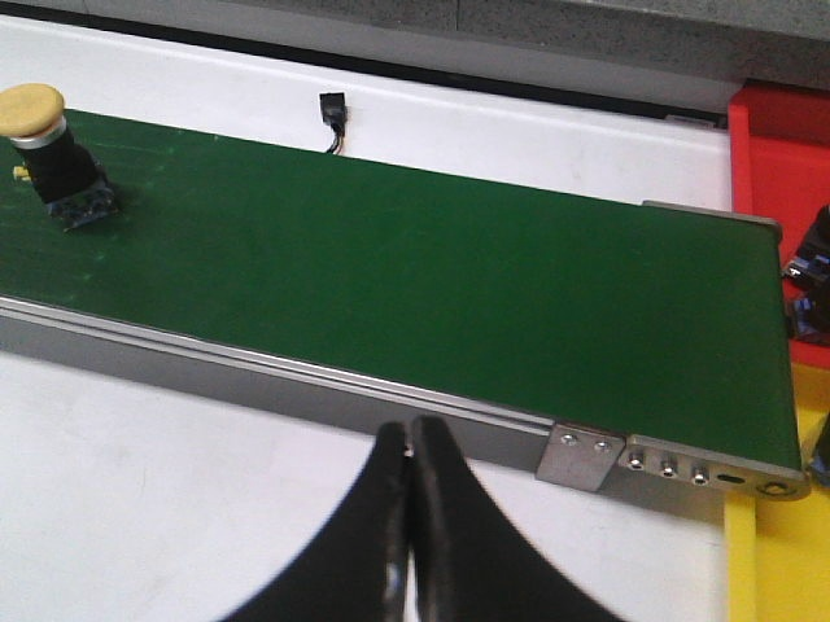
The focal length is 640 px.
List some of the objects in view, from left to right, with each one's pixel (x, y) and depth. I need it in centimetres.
- black cylindrical part: [60, 167], 33.8 cm
- black cable connector: [332, 105], 52.0 cm
- green metal panel: [656, 322], 32.9 cm
- yellow plastic bin: [778, 552], 32.3 cm
- red plastic bin: [781, 135], 49.7 cm

